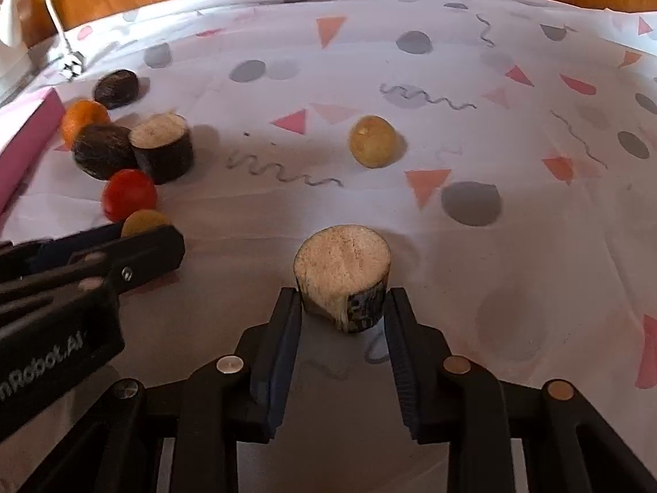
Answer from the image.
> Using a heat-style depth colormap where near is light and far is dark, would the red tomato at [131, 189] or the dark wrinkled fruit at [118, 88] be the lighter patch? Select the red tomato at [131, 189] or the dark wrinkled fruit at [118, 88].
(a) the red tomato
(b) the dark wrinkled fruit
(a) the red tomato
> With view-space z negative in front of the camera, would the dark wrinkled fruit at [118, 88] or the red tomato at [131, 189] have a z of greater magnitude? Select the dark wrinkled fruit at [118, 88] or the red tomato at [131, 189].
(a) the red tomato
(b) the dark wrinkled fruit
(b) the dark wrinkled fruit
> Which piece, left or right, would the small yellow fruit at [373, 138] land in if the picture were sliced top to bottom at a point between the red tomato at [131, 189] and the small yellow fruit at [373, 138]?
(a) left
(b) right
(b) right
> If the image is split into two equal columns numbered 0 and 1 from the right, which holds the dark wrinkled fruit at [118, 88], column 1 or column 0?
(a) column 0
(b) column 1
(b) column 1
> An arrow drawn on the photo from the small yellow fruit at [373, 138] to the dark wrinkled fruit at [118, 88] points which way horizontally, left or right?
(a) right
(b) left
(b) left
